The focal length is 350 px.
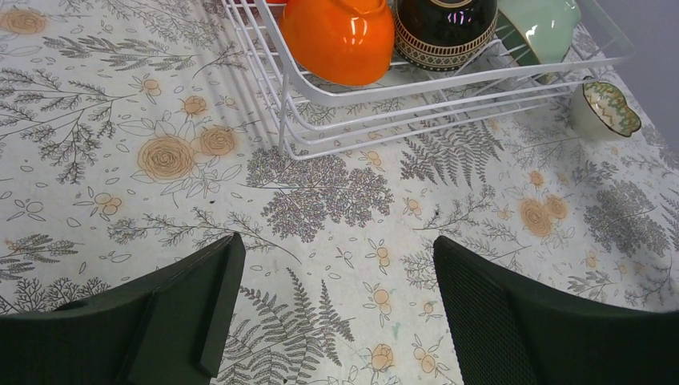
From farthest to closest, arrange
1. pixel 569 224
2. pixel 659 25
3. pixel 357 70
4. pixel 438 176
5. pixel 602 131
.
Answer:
pixel 659 25
pixel 602 131
pixel 569 224
pixel 438 176
pixel 357 70

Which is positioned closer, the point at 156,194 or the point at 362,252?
the point at 156,194

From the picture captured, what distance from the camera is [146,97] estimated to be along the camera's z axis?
279 millimetres

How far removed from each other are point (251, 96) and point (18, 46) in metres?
0.175

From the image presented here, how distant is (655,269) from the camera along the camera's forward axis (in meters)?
0.405

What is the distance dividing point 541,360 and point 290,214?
0.225m

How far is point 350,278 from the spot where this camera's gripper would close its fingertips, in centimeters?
13.1

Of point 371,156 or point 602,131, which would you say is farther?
point 602,131

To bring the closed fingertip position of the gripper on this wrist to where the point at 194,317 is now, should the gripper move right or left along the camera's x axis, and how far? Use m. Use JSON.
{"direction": "left", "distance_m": 0.040}

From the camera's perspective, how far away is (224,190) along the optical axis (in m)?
0.267

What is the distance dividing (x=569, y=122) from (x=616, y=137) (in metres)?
0.058

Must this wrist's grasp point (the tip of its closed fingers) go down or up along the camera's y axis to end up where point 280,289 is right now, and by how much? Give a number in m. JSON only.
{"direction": "down", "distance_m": 0.049}

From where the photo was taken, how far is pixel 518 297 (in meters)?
0.079

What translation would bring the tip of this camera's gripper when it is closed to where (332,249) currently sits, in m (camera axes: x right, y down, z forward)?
(-0.005, 0.024, 0.127)

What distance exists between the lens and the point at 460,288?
11.4cm

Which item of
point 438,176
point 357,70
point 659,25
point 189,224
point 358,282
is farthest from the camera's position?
point 659,25

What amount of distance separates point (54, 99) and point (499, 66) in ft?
1.655

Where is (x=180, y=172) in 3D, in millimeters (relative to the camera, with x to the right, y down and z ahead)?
(-123, -18, 262)

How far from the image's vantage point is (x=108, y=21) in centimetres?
29.7

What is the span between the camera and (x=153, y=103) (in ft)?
0.914

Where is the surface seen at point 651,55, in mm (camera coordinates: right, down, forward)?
(553, -250, 608)

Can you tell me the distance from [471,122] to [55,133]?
0.396 m

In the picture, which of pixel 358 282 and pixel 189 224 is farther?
pixel 358 282

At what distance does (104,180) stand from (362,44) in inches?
9.06

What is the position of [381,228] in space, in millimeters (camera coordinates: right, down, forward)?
(35, 28, 300)

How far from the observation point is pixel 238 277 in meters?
0.143

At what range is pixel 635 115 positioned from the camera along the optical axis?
0.475 metres
